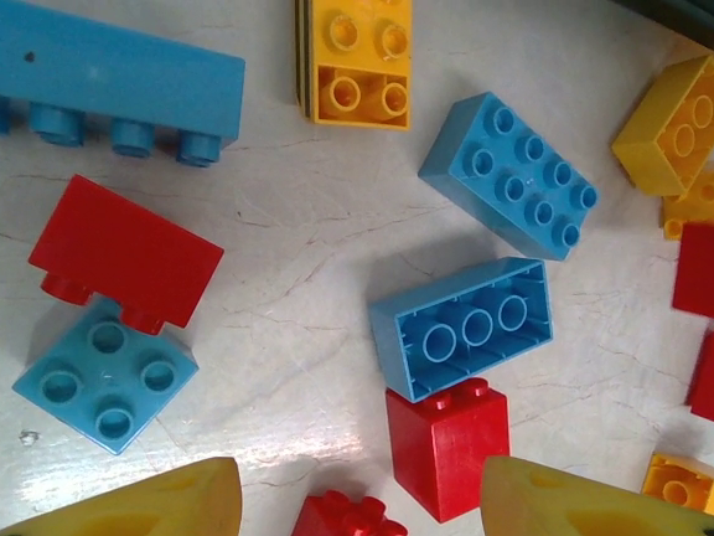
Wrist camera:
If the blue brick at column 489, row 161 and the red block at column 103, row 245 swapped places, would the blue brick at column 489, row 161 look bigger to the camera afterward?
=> yes
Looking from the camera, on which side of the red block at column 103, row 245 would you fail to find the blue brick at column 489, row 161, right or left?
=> left
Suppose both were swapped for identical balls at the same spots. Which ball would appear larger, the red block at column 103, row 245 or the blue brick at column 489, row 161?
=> the red block
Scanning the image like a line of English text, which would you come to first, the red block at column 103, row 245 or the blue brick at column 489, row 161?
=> the red block
